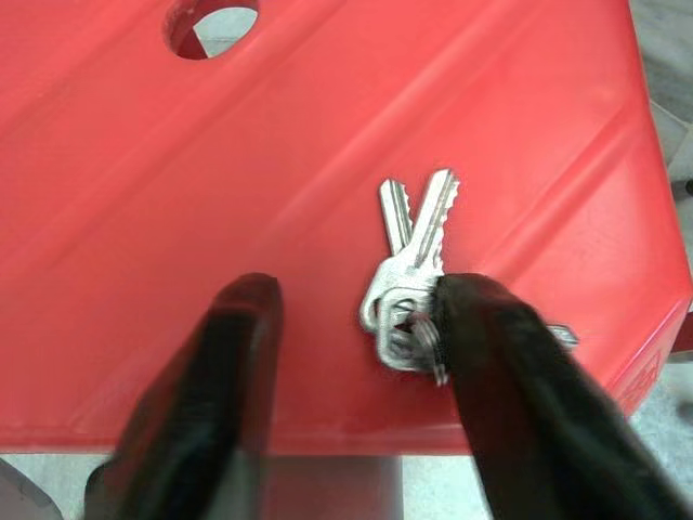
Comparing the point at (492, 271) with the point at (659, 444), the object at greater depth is the point at (659, 444).
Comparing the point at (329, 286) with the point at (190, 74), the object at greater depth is the point at (190, 74).
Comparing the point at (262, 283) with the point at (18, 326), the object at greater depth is the point at (18, 326).
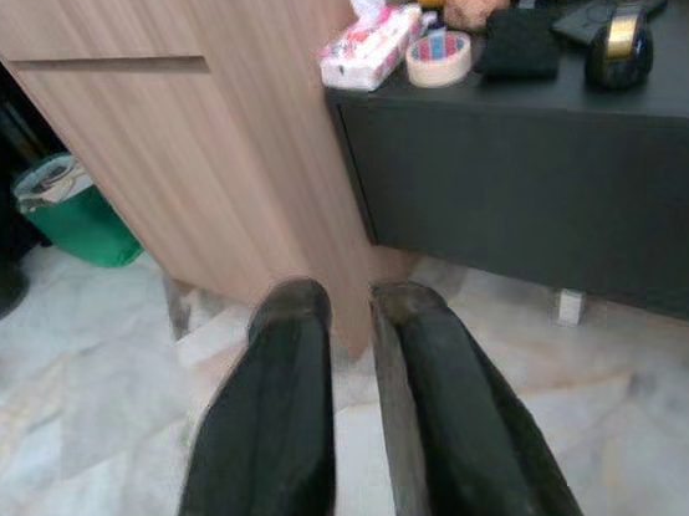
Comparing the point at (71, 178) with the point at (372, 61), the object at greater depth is the point at (71, 178).
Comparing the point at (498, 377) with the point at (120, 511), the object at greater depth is the point at (120, 511).
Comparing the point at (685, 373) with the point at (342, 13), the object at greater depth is the point at (685, 373).
